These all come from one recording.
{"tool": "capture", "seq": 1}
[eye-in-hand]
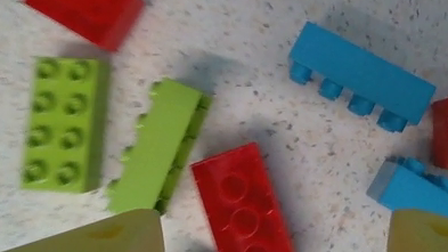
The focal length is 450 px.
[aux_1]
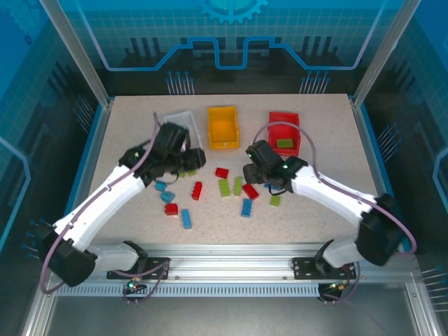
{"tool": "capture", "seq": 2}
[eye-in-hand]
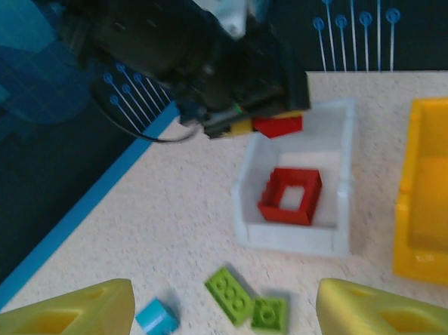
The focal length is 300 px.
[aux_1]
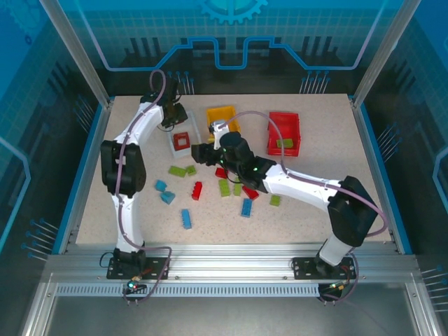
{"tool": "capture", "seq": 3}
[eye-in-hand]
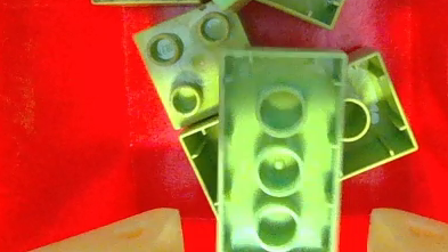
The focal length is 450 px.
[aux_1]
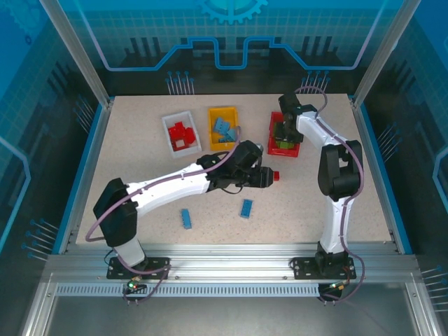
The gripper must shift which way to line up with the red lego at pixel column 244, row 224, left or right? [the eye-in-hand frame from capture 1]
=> Left.
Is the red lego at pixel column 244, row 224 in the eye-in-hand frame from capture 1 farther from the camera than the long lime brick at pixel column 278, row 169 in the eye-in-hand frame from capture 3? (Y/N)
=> Y.
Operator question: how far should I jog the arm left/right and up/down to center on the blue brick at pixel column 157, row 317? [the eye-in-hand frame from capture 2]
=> Left 7.1 cm, down 20.1 cm.
